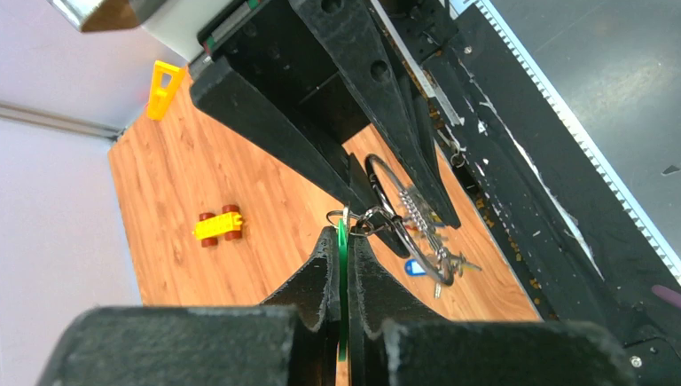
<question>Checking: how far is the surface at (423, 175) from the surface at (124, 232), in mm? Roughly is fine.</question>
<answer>909 millimeters</answer>
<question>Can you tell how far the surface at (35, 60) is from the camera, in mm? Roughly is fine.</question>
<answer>754 millimeters</answer>
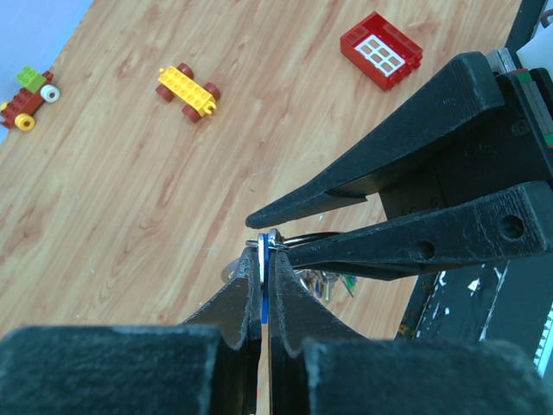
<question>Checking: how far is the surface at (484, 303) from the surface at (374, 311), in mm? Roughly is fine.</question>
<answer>123 millimeters</answer>
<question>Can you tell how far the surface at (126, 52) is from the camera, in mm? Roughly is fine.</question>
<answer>644 millimeters</answer>
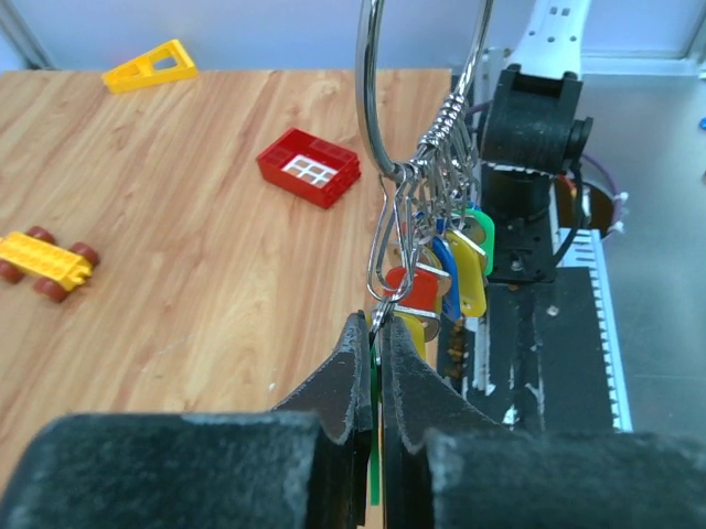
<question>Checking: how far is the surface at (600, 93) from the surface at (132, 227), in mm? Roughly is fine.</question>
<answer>598 millimeters</answer>
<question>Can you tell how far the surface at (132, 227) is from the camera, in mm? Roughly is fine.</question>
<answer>545 millimeters</answer>
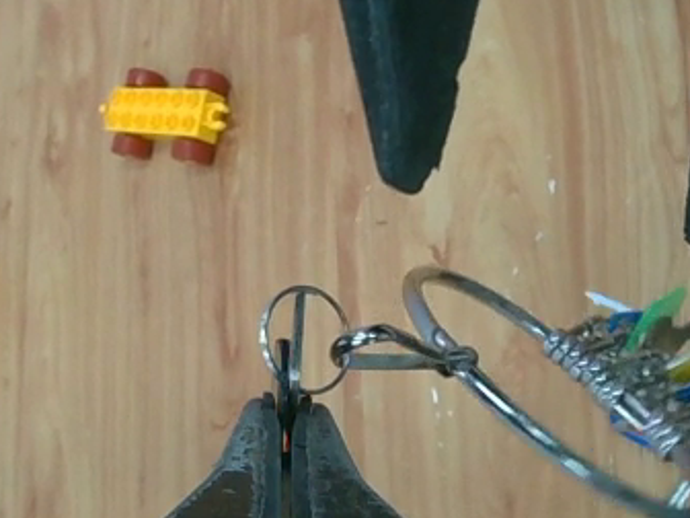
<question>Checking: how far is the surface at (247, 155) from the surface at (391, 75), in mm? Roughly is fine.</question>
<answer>450 millimeters</answer>
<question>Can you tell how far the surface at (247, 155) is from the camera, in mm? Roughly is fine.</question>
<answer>591 millimeters</answer>
